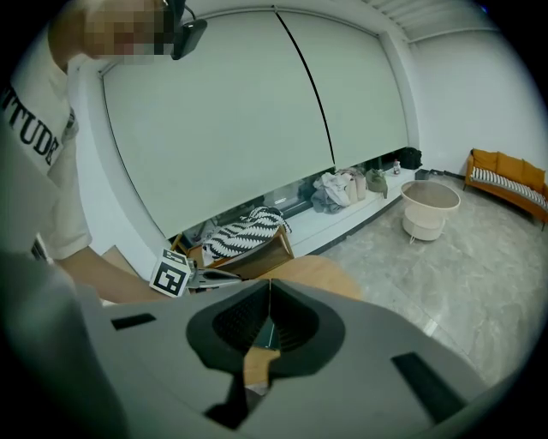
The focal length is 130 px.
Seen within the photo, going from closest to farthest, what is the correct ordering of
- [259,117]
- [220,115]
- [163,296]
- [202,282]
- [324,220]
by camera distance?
[163,296] → [202,282] → [220,115] → [259,117] → [324,220]

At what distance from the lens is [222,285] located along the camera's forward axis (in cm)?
26.1

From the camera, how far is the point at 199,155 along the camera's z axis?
83.4 cm

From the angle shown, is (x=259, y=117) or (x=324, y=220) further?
(x=324, y=220)

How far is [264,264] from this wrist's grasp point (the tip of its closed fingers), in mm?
752

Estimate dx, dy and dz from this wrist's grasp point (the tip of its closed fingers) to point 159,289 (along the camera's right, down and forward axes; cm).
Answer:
(-20.1, 7.9, 7.1)

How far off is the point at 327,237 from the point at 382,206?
859 millimetres

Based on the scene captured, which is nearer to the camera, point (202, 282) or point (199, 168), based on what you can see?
point (202, 282)

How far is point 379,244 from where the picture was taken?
1.056 m

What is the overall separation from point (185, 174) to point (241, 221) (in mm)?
573

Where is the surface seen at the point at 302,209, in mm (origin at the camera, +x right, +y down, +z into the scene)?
(322, -87, 1347)

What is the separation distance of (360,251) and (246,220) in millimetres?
1106

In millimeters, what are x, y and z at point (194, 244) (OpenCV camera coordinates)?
(-961, 335, 1464)

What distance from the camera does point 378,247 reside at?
104.6 centimetres

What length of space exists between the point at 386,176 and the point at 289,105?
56.65 inches

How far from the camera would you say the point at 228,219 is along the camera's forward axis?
5.335 ft

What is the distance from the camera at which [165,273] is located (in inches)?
7.36

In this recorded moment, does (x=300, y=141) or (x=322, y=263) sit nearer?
(x=322, y=263)

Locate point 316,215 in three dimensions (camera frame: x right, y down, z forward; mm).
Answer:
(428, -22, 1218)

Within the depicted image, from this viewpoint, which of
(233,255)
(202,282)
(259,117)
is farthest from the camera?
(259,117)

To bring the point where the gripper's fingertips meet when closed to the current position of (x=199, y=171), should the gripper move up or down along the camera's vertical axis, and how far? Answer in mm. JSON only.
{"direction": "up", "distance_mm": 401}

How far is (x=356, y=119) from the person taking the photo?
39.69 inches

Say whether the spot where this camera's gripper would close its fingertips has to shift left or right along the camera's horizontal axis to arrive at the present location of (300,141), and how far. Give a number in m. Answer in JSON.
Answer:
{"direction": "right", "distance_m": 0.248}

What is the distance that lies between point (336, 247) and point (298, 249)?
0.443m

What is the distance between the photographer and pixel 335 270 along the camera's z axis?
1.965 ft

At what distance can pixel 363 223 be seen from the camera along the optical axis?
4.253ft

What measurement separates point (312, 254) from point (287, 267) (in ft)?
1.957
